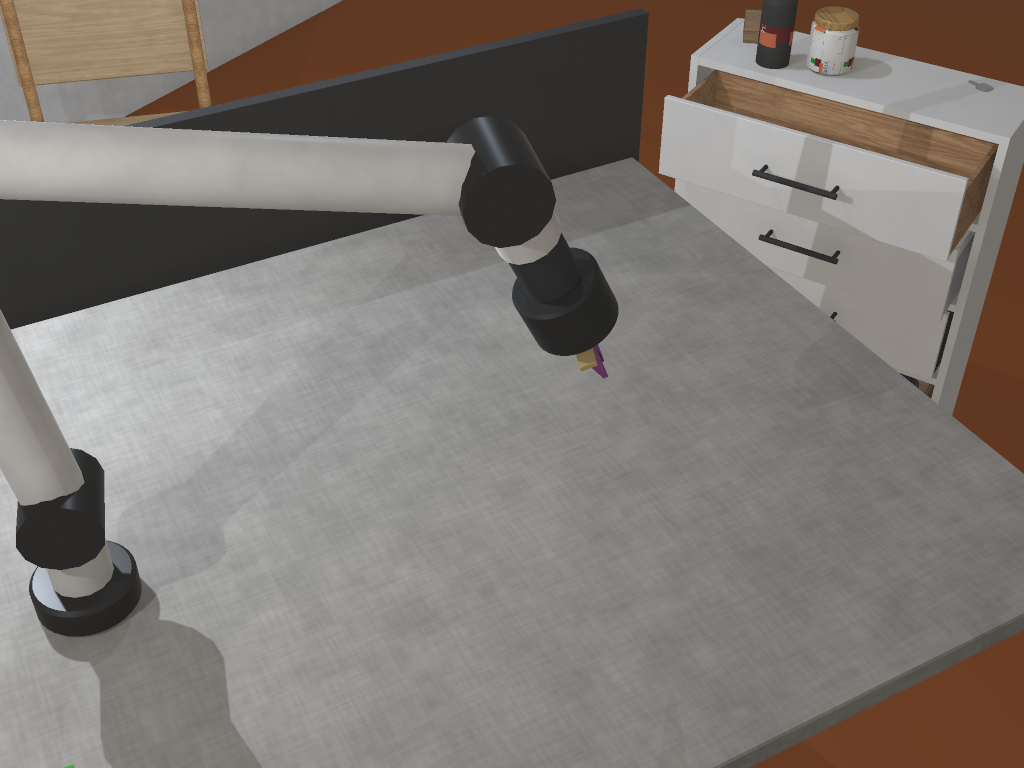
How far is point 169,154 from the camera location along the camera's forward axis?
948 mm

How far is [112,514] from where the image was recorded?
4.372 ft

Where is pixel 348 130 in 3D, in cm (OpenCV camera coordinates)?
(-21.0, -32.6, 165.3)

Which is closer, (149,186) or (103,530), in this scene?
(149,186)

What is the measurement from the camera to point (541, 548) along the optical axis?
129.4 centimetres

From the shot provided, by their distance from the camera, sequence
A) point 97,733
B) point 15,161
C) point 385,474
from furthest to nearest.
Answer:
point 385,474 > point 97,733 > point 15,161

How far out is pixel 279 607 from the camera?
1235mm

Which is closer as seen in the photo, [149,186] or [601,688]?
[149,186]

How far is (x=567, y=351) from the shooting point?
1144 mm

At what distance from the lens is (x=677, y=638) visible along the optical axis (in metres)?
1.204

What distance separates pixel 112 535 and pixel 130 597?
0.113 metres

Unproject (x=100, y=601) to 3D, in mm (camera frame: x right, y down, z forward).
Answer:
(-383, 202, 1195)

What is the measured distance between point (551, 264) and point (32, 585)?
57.9cm

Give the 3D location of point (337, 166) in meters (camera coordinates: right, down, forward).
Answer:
(-0.133, -0.166, 0.980)

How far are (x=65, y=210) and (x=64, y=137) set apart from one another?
24.83 inches

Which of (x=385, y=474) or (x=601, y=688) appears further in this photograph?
(x=385, y=474)

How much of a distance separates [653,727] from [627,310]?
0.624 metres

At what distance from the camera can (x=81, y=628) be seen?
119.6cm

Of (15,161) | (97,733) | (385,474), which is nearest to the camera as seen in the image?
(15,161)

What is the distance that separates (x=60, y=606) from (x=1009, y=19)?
4.280 m

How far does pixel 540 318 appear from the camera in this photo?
1114mm

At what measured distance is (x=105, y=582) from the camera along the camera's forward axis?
3.969ft

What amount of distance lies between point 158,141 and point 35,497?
0.357 m
